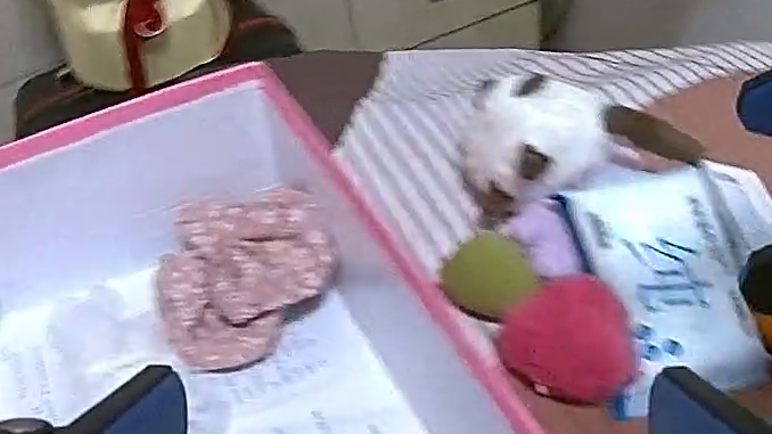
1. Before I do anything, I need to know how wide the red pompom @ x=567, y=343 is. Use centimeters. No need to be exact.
I'd say 6 centimeters.
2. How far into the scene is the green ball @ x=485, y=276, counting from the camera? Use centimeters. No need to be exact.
Around 41 centimeters.
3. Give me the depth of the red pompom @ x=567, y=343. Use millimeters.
Approximately 367 millimeters.
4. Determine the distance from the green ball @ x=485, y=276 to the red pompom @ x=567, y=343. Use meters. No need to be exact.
Straight line: 0.06 meters.
